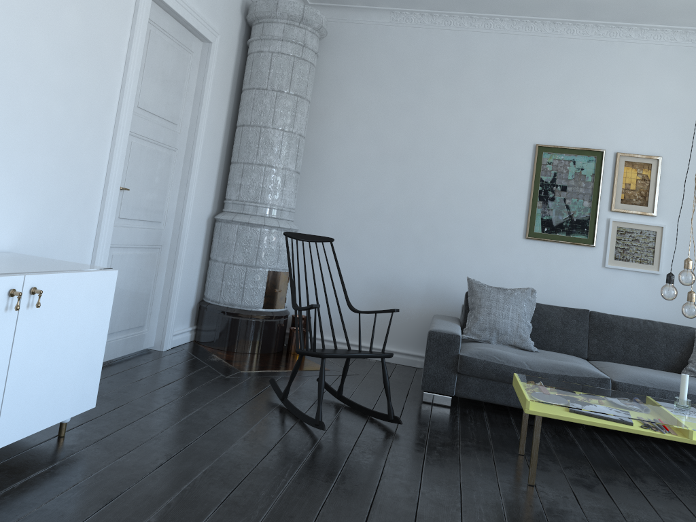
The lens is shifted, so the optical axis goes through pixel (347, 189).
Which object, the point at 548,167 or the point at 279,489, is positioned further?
the point at 548,167

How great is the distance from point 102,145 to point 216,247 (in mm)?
1700

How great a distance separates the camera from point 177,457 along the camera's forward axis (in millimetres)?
2544

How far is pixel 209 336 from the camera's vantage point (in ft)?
15.7

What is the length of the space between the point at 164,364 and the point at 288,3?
296cm

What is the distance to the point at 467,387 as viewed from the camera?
155 inches

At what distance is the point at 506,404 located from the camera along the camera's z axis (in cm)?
388

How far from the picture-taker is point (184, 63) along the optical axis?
436 cm

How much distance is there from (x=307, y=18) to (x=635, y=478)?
394 centimetres

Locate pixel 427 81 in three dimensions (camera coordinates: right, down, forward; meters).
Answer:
(0.71, -0.97, 5.36)

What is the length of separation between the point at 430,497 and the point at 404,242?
2.89 metres

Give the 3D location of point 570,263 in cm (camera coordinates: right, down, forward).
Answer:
(186, 62, 499)

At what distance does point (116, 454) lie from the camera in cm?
248

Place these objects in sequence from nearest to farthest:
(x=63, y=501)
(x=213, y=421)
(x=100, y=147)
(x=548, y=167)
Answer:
1. (x=63, y=501)
2. (x=213, y=421)
3. (x=100, y=147)
4. (x=548, y=167)

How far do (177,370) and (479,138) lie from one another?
308 cm

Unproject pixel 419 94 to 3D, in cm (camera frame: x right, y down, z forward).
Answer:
(64, -85, 536)

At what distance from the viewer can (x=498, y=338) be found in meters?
4.36

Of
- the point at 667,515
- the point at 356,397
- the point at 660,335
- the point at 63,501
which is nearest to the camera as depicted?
the point at 63,501

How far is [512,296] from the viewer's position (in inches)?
177

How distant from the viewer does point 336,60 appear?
5.53 metres

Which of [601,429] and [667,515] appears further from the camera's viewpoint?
[601,429]

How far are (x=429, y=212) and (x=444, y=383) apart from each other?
1680mm

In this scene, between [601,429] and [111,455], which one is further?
[601,429]
